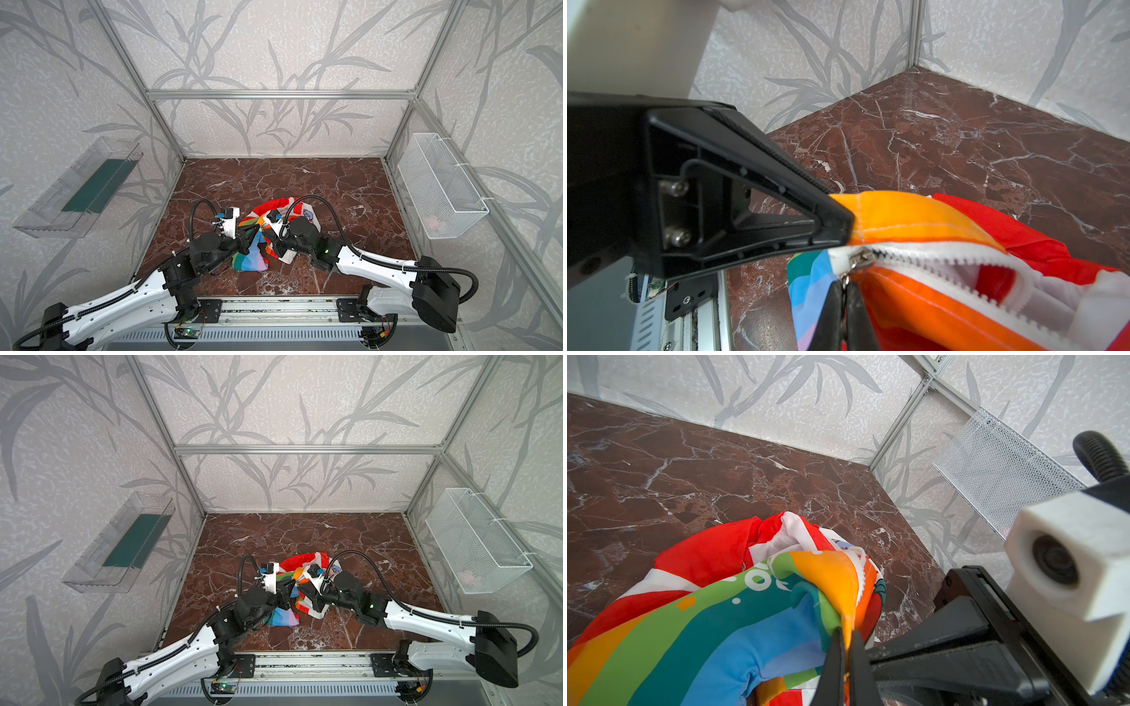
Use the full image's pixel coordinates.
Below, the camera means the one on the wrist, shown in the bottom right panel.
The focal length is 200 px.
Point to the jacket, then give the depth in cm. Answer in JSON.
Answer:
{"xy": [720, 613], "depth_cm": 16.3}

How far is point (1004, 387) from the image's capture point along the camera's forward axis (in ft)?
1.908

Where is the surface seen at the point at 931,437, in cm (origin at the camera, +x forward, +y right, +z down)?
(73.6, 31.4, -32.3)

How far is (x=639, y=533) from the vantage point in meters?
0.269

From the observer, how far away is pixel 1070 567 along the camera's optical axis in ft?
0.231

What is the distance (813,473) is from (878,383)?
36.2 centimetres

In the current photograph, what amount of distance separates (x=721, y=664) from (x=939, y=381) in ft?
2.921

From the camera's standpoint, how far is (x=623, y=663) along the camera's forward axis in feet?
0.482

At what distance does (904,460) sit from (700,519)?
2.407 ft

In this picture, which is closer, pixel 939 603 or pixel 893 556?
pixel 939 603

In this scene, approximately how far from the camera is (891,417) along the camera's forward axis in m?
0.786

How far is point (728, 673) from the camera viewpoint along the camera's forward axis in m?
0.156

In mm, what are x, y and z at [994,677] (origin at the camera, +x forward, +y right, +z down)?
(91, 68, 64)

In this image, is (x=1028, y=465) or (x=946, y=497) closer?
(x=1028, y=465)

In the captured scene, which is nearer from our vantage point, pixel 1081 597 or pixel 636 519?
pixel 1081 597

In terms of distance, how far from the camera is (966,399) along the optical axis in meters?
0.631

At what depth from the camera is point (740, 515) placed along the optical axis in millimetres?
371

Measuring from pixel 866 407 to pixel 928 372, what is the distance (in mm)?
234
